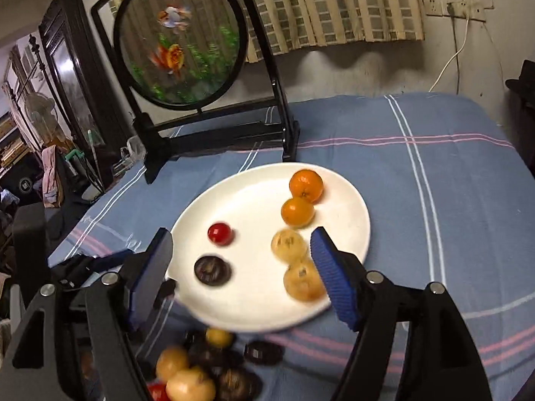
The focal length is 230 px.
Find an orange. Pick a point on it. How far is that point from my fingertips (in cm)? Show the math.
Where the fingertips would meet: at (245, 234), depth ≈ 12.9 cm
Orange: at (306, 183), depth ≈ 29.1 cm
Ahead = object depth - fingertip depth = 29.1 - 12.9 = 16.2 cm
Right of the fingertips ≈ 7.9 cm
Down from the fingertips ≈ -1.9 cm
Distance = √(ahead² + right² + down²) = √(16.2² + 7.9² + (-1.9)²) = 18.1 cm
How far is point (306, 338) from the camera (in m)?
0.173
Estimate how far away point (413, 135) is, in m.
0.317
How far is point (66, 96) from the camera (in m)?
1.397
